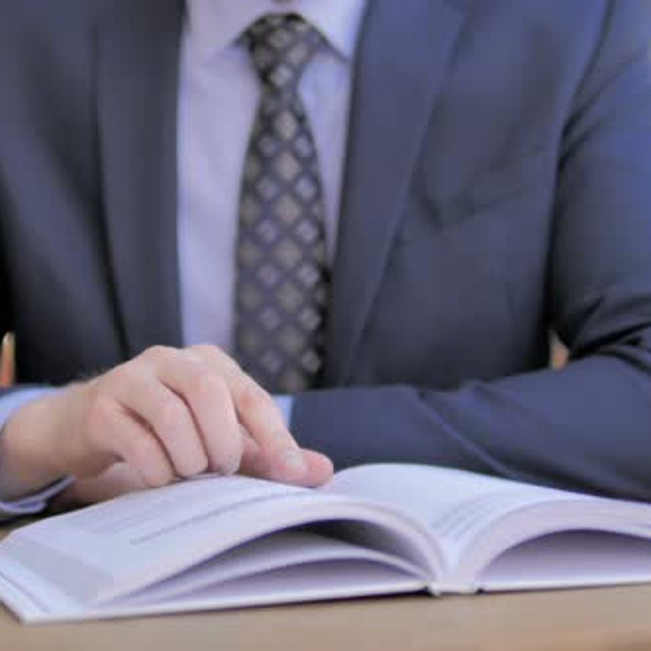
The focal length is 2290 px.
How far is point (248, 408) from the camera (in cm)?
105.6
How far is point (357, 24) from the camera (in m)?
1.464
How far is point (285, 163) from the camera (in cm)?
144.0
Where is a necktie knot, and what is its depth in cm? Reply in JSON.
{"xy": [281, 48], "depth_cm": 145.6}
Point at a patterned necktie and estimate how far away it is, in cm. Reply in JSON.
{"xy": [281, 218], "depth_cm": 143.4}
